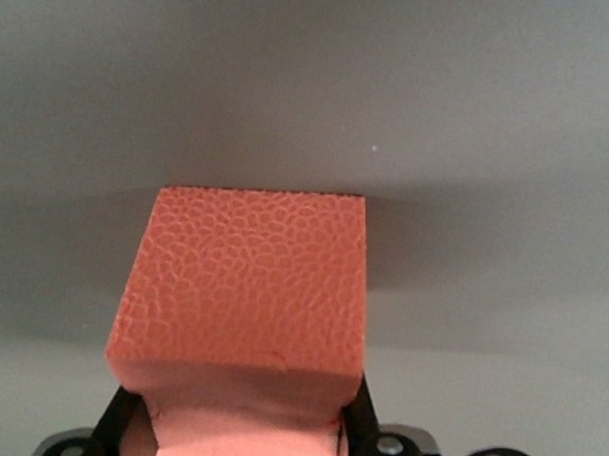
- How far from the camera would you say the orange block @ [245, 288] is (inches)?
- Maybe 5.6 in.
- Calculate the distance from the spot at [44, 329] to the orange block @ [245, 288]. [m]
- Just about 0.112 m.
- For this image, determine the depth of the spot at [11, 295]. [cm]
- Estimated at 20.4 cm.
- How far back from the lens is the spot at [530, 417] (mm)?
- The depth is 232 mm.
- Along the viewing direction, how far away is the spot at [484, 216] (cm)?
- It's roughly 16.6 cm from the lens.
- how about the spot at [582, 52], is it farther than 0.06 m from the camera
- Yes.
